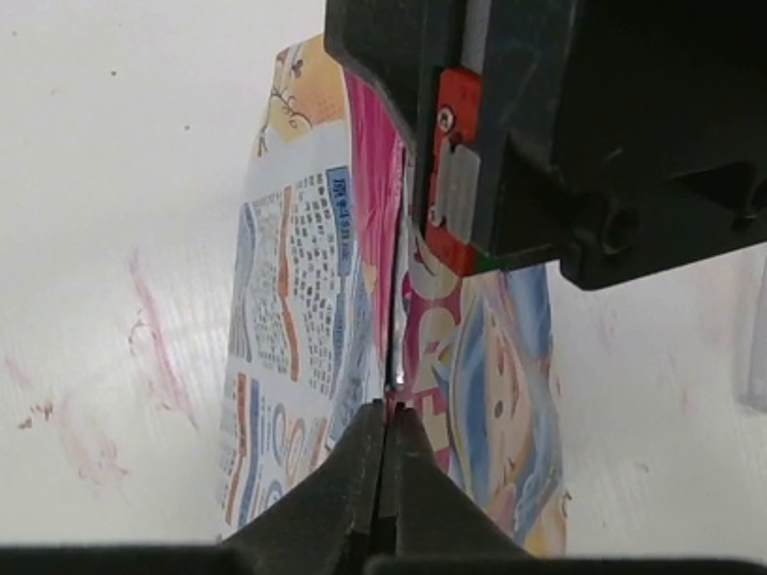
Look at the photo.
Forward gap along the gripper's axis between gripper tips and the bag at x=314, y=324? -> 3.0 in in the pointing direction.
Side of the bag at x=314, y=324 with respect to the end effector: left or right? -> Hmm, left.
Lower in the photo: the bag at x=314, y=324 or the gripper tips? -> The gripper tips are lower in the photo.
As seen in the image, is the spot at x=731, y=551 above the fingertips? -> No.
